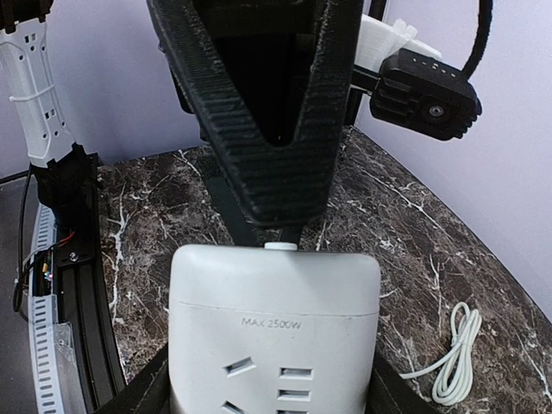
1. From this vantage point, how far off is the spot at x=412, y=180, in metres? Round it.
Approximately 0.67 metres.
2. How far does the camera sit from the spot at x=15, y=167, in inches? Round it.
Somewhere near 20 inches.
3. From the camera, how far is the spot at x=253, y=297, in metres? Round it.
It's roughly 0.07 metres from the lens.
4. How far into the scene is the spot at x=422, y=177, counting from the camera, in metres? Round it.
About 0.69 metres.
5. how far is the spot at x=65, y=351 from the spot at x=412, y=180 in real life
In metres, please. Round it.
About 0.77 metres, straight-line.
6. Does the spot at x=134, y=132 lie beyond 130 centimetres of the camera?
No
